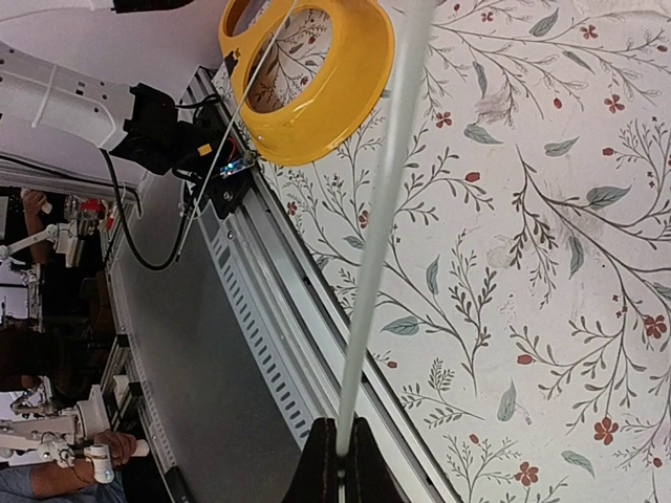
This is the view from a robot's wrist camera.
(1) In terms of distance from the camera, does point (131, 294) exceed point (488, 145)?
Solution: Yes
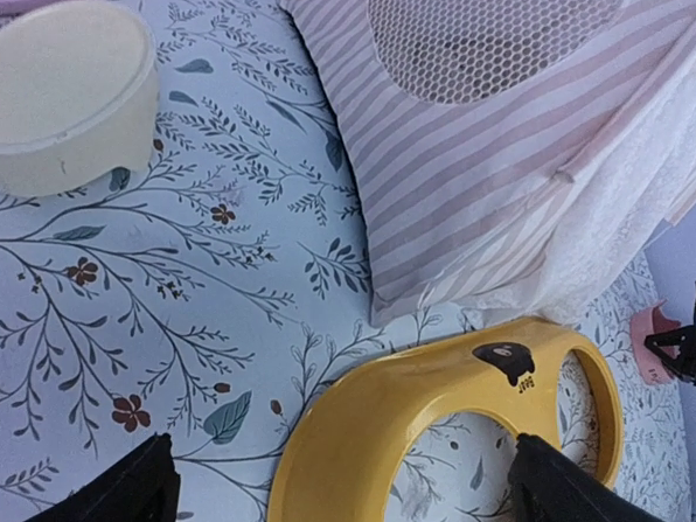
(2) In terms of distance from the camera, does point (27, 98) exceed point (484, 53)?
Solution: No
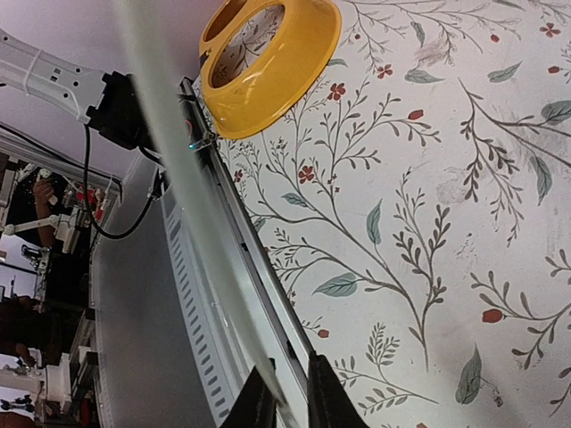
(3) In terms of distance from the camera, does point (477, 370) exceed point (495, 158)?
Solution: No
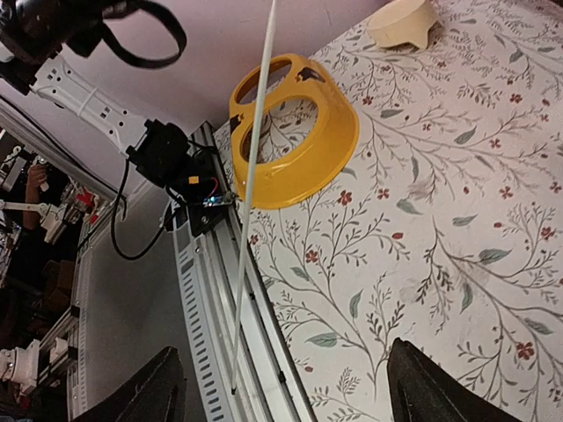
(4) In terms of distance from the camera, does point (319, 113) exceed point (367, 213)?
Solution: Yes
